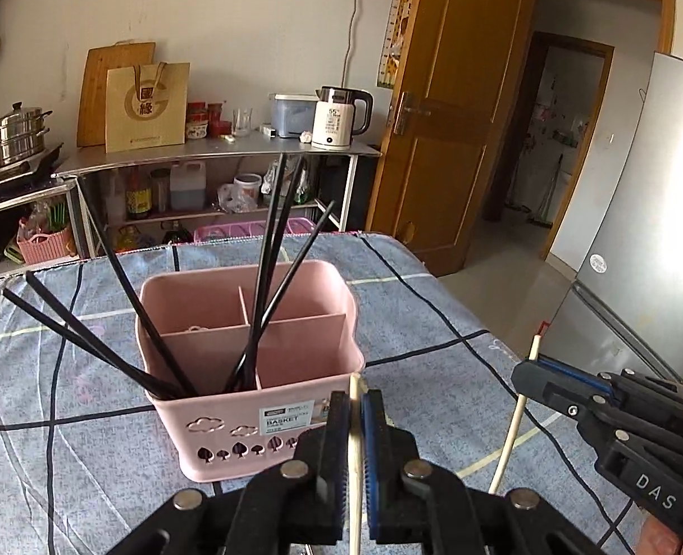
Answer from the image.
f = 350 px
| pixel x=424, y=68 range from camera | 116.2 cm. |
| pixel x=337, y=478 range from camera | 7.2 cm. |
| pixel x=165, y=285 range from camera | 23.2 cm. |
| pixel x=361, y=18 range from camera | 132.5 cm. |
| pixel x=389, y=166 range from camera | 135.6 cm. |
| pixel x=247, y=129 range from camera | 135.4 cm. |
